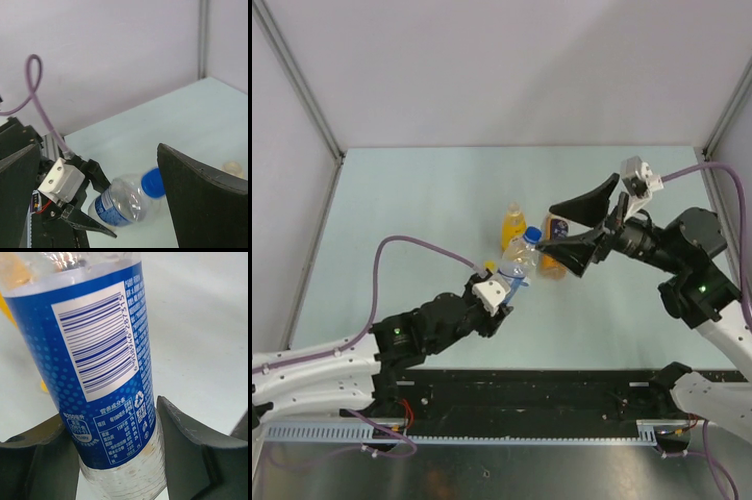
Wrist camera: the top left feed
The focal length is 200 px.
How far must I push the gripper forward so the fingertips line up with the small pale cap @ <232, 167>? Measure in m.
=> Something like 0.066 m.
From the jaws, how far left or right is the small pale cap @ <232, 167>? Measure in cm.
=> 21.3 cm to the right or so.
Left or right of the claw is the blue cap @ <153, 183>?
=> The answer is right.
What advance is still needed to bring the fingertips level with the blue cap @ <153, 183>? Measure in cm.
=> Still 0.5 cm.
